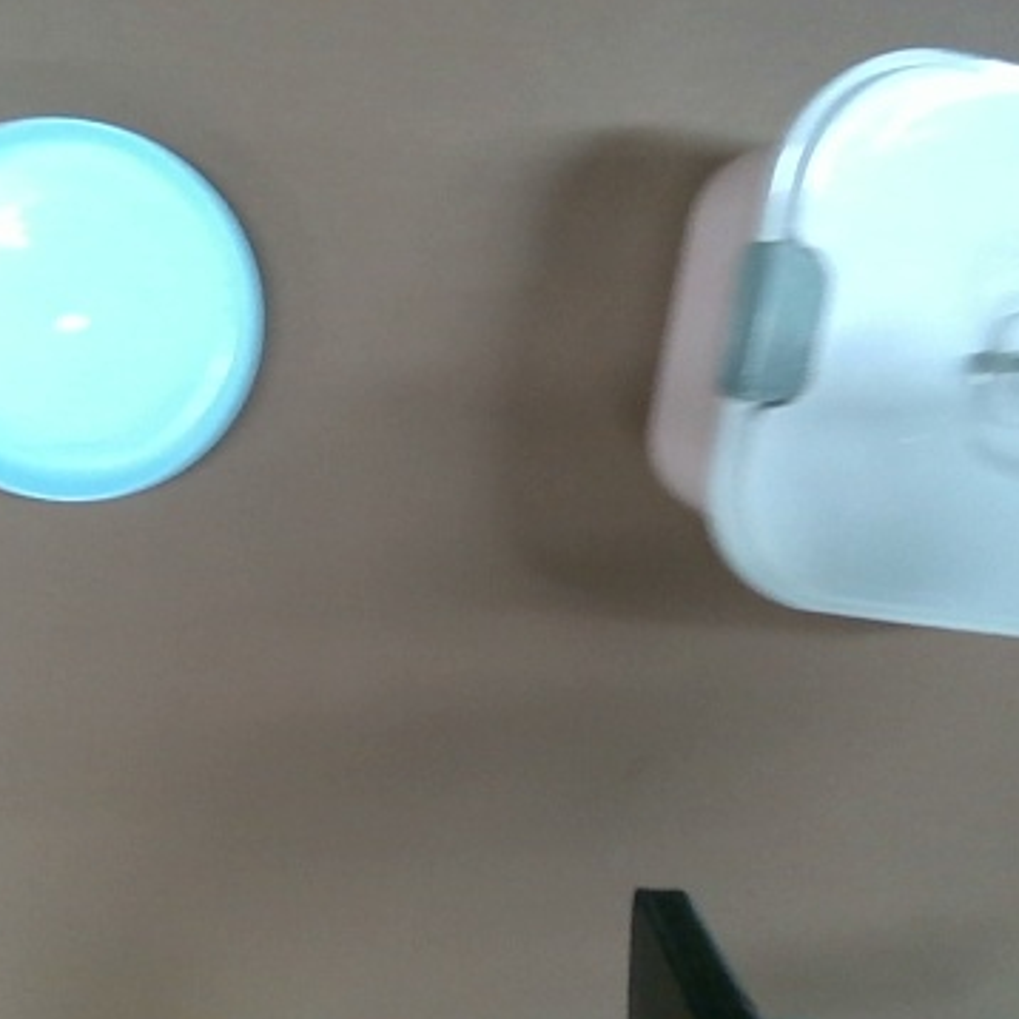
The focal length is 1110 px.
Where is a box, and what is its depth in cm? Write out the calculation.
Position in the image: (937, 411)
Endpoints: (936, 628), (1000, 60)
Span in the image = √((1000 − 936)² + (628 − 60)²) = 572 px
Real span ≈ 24.2 cm
Distance from the camera = focal length × real span / span in the image = 1110 × 24.2 / 572 = 47.0 cm
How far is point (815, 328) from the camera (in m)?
0.454
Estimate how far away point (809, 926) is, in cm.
70.3
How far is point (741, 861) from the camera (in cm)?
68.5
